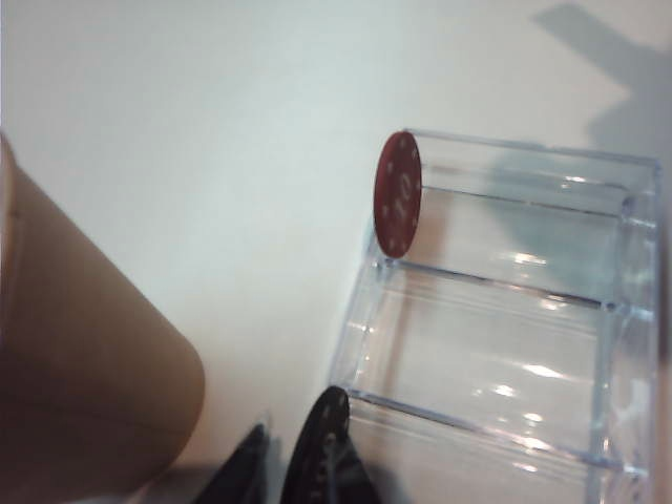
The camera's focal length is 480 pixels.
Sighting down the gripper, is the red chip located at (397, 193) within 2 inches of that line?

yes

How far to go forward till I'm level with the red chip located at (397, 193)?

Along the gripper's pointing direction, the red chip located at (397, 193) lies ahead of the fingertips by 2.6 inches.

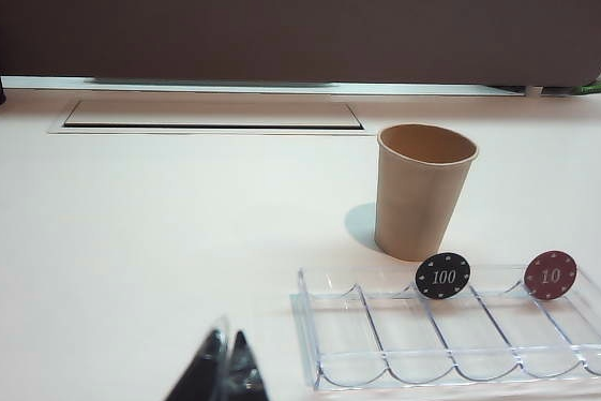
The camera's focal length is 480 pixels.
How far to go forward till I'm level with the tan paper cup located at (424, 164)?

Along the gripper's pointing direction, the tan paper cup located at (424, 164) lies ahead of the fingertips by 9.0 inches.

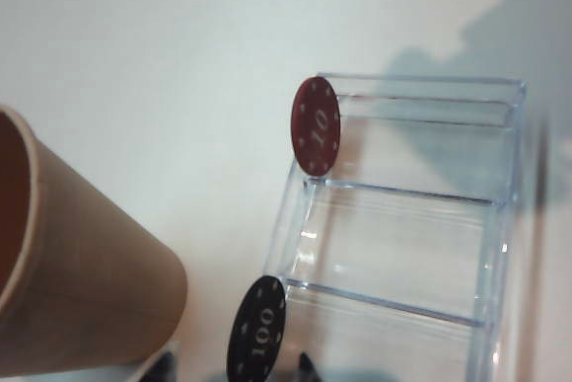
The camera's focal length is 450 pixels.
How far to go forward till I'm level with the tan paper cup located at (66, 286)?

Along the gripper's pointing direction, the tan paper cup located at (66, 286) lies ahead of the fingertips by 0.9 inches.

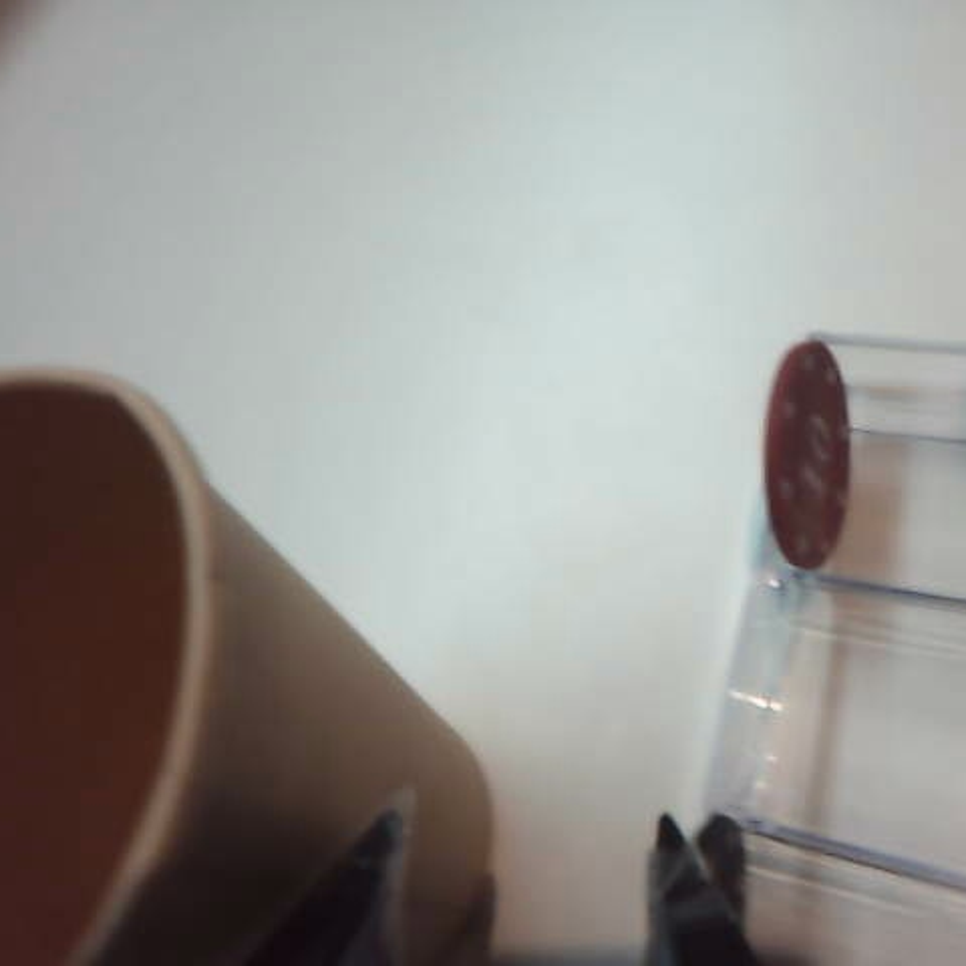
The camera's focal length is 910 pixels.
How far to go forward till I'm level with the red chip located at (808, 427)?

Along the gripper's pointing direction, the red chip located at (808, 427) lies ahead of the fingertips by 2.8 inches.

